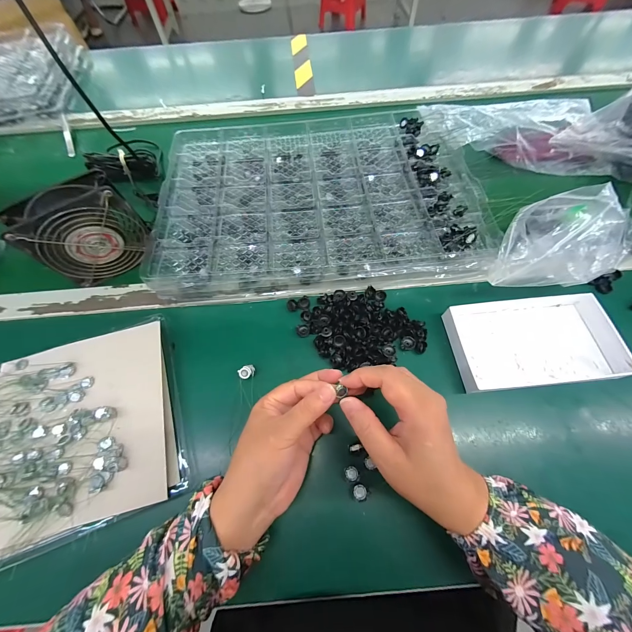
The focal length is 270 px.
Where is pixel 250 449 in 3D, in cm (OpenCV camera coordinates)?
(-5.0, 10.2, 20.6)

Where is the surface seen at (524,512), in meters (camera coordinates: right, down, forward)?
(0.152, 0.143, 0.197)

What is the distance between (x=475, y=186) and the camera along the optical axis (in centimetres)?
37.4

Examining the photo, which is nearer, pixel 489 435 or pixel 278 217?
pixel 489 435

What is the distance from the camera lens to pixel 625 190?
0.44m

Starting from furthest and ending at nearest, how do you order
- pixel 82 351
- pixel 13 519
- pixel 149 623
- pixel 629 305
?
pixel 629 305 → pixel 82 351 → pixel 13 519 → pixel 149 623

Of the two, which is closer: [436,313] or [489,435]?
[489,435]

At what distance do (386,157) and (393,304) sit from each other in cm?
25.7

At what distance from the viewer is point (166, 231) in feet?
1.20

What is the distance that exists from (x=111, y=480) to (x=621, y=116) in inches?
34.17

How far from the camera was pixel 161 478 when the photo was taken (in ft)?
0.85

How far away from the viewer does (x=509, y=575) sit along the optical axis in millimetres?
181

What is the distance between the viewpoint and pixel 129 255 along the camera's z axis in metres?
0.39

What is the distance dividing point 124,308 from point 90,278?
82 mm

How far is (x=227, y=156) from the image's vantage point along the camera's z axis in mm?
446

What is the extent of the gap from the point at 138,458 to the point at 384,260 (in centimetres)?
34.8

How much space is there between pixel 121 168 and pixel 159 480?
52.5 cm

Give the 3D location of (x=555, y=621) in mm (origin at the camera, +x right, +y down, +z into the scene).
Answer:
(160, 204, 180)

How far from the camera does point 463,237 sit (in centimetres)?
33.7

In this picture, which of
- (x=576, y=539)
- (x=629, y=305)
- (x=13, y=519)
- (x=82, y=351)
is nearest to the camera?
(x=576, y=539)

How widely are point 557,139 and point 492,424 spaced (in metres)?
0.48

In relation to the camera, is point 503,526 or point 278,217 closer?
point 503,526

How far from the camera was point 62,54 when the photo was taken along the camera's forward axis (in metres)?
0.63
